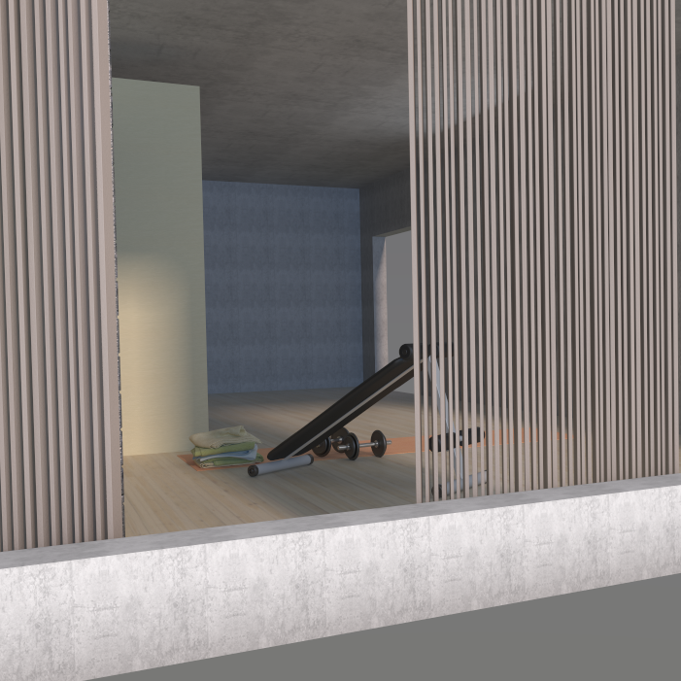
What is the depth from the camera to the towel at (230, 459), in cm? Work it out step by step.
Edges: (197, 463), (264, 457)
Physical size across the line of sight ≈ 42.1 cm
Size in the image = √((264 - 197)² + (463 - 457)²) = 67 px
Focal length ≈ 860 px
Distance = focal length × physical size / size in the image = 860 × 42.1 / 67 = 540.4 cm
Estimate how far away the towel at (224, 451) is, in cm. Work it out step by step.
Edges: (191, 451), (256, 449)
Physical size across the line of sight ≈ 40.4 cm
Size in the image = √((256 - 191)² + (451 - 449)²) = 65 px
Distance = focal length × physical size / size in the image = 860 × 40.4 / 65 = 534.5 cm
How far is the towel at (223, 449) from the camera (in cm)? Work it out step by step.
Edges: (191, 453), (255, 446)
Physical size across the line of sight ≈ 39.4 cm
Size in the image = √((255 - 191)² + (453 - 446)²) = 64 px
Distance = focal length × physical size / size in the image = 860 × 39.4 / 64 = 529.4 cm
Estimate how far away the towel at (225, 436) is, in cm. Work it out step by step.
Edges: (190, 440), (251, 433)
Physical size across the line of sight ≈ 38.3 cm
Size in the image = √((251 - 190)² + (440 - 433)²) = 61 px
Distance = focal length × physical size / size in the image = 860 × 38.3 / 61 = 540.0 cm
